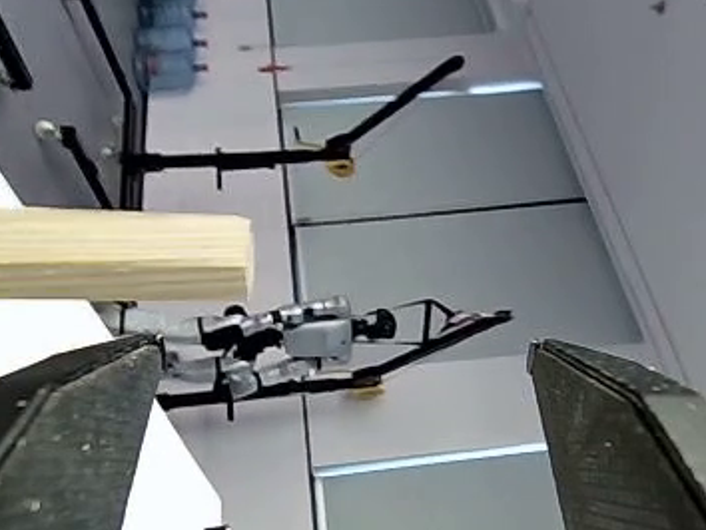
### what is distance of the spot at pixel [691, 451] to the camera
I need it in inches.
2.4

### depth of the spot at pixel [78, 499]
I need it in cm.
7.5

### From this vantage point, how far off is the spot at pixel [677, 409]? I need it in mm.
68

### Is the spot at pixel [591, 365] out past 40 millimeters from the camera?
Yes

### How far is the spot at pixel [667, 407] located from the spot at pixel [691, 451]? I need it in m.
0.007

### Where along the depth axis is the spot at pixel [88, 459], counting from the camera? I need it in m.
0.078

